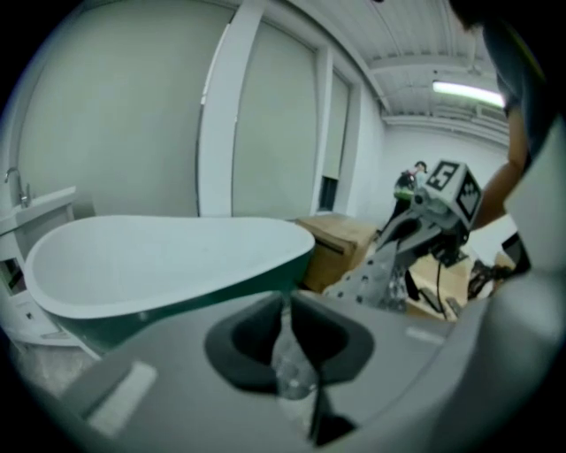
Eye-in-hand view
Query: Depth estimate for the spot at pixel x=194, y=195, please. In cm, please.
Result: 82
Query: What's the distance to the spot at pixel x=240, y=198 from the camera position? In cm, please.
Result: 103
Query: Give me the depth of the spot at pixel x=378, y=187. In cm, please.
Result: 248
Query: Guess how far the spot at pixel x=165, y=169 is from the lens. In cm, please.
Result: 65
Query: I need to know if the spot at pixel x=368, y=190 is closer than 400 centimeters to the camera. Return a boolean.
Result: True
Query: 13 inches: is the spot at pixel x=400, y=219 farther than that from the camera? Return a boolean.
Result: False
